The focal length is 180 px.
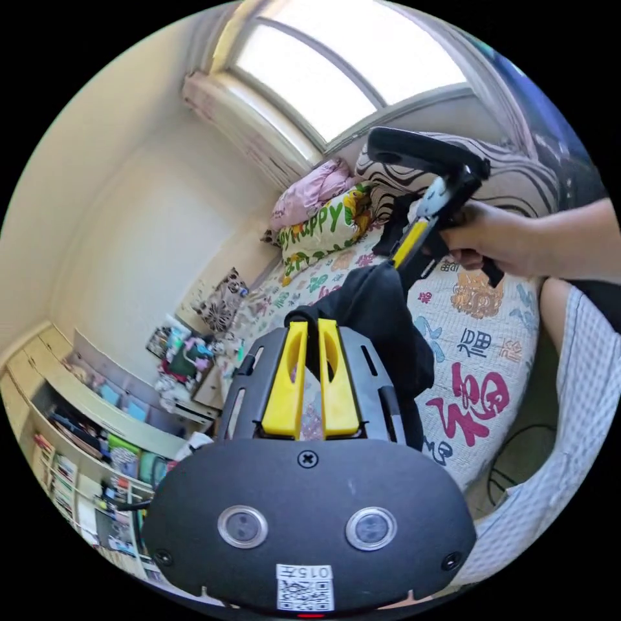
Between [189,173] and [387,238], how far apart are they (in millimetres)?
2504

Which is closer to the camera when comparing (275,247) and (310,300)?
(310,300)

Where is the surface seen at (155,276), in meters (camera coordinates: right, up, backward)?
(-2.009, 0.509, -1.759)

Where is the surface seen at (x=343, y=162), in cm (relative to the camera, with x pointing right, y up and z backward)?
(27.0, 136.3, -124.7)

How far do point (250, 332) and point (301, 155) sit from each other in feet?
6.007

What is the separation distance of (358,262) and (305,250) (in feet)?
2.068

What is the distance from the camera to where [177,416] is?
2194 mm

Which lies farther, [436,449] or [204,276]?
[204,276]

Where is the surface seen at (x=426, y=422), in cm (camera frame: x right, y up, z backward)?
(32.7, -30.6, -41.1)

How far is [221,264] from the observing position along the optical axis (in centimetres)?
206.2

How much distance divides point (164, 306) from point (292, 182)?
2.225 meters

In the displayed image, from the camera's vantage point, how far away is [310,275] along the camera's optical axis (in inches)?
56.06

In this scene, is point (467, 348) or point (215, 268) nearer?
point (467, 348)

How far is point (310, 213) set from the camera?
132.8 cm

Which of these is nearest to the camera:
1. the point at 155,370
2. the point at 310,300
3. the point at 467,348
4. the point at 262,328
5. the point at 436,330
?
the point at 467,348

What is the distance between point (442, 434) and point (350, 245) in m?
1.252

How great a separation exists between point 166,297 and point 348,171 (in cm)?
252.3

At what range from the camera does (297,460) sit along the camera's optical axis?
0.046 m

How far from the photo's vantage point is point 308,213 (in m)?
1.337

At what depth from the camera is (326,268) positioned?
1.317 meters

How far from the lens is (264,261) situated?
7.418ft

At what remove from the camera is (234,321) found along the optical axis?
5.919 ft

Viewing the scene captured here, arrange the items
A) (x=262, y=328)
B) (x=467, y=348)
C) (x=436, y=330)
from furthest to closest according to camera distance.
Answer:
(x=262, y=328)
(x=436, y=330)
(x=467, y=348)
